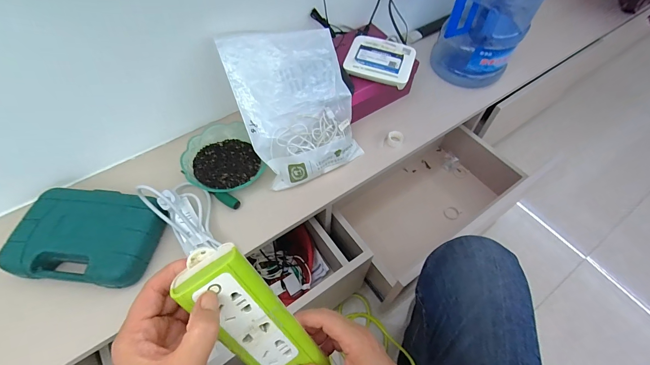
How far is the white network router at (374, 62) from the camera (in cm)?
70.1
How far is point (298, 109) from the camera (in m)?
0.609
